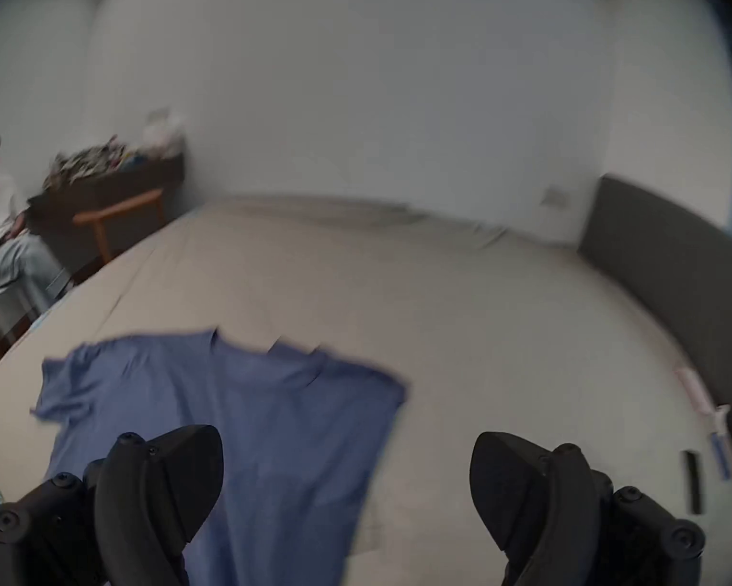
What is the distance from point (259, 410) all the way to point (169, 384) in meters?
0.13

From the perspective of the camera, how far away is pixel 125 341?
313 mm

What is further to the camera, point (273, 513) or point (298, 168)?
point (298, 168)

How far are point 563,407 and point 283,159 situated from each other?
1.37 meters

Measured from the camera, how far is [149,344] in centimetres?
32.2

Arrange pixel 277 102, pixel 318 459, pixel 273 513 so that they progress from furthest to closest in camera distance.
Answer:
pixel 277 102, pixel 318 459, pixel 273 513

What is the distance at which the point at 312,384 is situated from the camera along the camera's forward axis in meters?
0.33

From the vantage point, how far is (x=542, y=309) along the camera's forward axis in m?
0.58

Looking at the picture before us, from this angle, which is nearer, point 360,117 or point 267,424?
point 267,424

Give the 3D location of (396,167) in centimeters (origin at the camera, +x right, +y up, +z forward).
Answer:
(14.9, 58.7, 119.0)

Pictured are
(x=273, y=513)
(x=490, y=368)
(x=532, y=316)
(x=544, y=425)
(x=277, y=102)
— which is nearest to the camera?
(x=273, y=513)

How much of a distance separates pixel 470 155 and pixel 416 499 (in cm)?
132.3

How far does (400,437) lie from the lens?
0.930 ft

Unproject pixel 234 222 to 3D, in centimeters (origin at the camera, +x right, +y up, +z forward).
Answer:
(-39.4, 22.1, 74.9)

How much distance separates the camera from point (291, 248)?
641mm

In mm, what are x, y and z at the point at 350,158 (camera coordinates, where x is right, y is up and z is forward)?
(-65, 628, 1175)

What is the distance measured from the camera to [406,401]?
0.33 metres

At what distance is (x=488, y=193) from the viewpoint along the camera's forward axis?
48.08 inches

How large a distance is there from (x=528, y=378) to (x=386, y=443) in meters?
0.27

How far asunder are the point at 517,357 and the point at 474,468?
0.41 meters

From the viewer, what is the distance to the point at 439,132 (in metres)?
1.08

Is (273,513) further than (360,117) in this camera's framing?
No

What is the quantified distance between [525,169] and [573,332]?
98.1 cm
